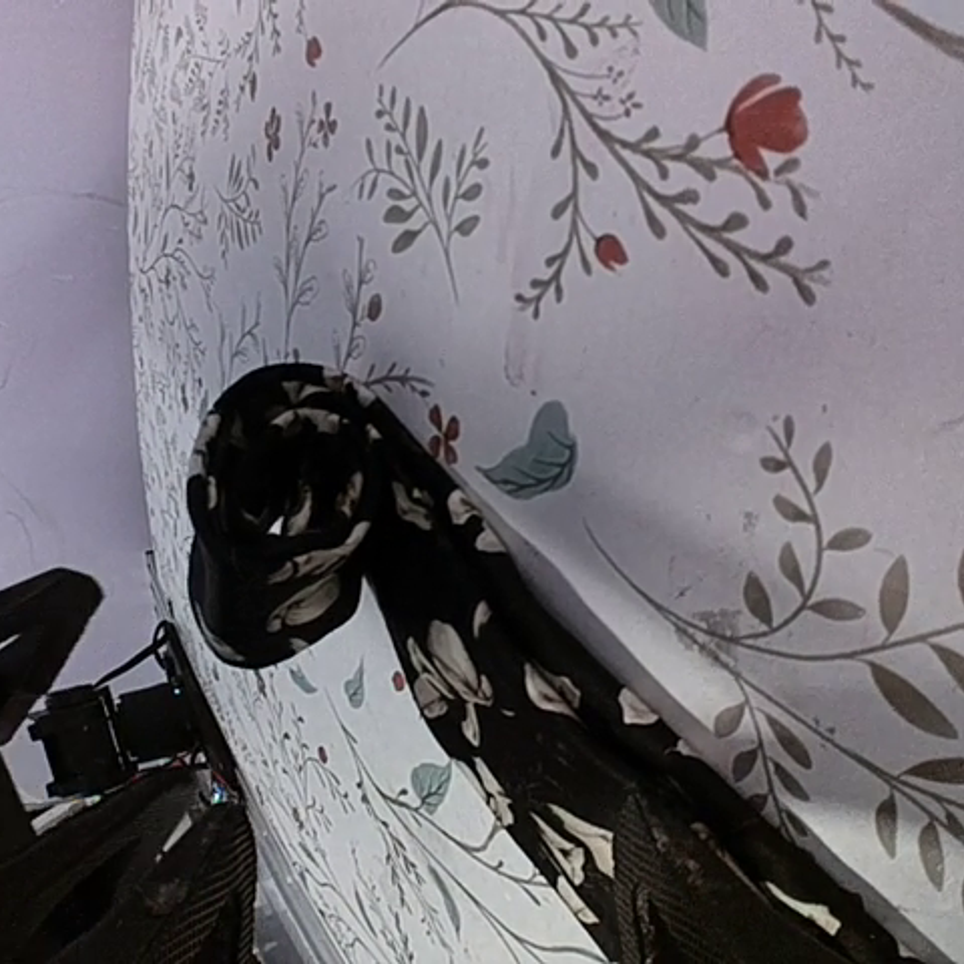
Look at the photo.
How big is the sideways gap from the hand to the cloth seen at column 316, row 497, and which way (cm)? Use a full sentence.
Seen from the wrist camera, the cloth seen at column 316, row 497 is offset from the fingertips by 2.5 centimetres left.

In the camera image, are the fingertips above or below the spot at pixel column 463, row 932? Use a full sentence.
The fingertips appear above the spot at pixel column 463, row 932 in the camera image.

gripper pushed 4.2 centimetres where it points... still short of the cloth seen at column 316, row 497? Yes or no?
Yes

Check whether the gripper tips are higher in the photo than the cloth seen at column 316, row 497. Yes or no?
No.

